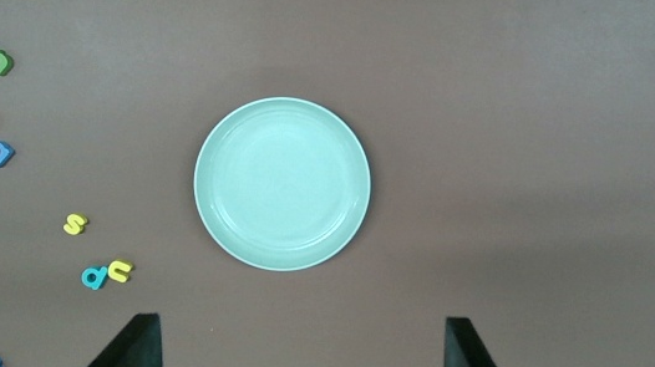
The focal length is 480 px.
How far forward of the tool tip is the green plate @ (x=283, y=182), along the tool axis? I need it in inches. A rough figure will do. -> About 16in along the axis.
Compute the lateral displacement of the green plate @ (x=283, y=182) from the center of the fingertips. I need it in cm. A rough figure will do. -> From here, 5cm to the left.
